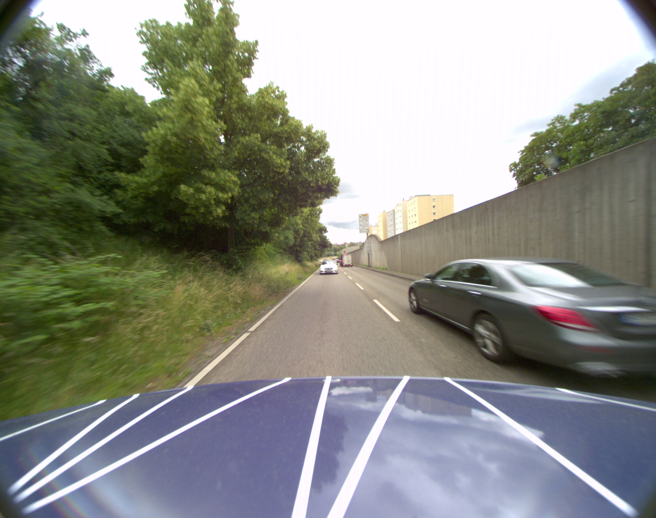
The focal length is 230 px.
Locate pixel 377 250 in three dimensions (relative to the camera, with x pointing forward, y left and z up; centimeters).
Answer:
(2899, -611, 138)

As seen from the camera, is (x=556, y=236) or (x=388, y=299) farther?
(x=388, y=299)

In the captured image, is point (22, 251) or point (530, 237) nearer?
point (22, 251)

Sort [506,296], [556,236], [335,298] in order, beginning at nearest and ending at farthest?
[506,296] → [556,236] → [335,298]

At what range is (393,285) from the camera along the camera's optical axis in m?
13.3

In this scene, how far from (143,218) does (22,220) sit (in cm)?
342

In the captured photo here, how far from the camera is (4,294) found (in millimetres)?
3031

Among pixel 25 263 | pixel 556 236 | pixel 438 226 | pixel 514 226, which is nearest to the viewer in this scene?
pixel 25 263

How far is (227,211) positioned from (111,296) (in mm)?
6674

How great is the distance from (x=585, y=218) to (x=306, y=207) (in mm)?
8884

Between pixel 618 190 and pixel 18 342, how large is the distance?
9.97 meters

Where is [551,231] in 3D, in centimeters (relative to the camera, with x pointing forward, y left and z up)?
(591, -570, 78)

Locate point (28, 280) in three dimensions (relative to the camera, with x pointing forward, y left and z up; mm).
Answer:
(3480, 4538, -284)

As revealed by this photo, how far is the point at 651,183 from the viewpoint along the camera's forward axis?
405 cm

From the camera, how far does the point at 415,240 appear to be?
51.2 feet

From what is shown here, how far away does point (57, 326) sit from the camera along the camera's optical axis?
2.76 meters

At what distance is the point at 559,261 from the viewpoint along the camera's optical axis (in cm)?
577

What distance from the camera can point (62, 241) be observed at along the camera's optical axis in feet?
15.6

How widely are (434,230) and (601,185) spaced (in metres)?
8.04

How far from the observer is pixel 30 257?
162 inches

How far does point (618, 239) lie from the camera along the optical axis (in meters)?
4.54

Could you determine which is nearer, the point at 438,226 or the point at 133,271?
the point at 133,271

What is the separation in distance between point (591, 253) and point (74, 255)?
11243 millimetres
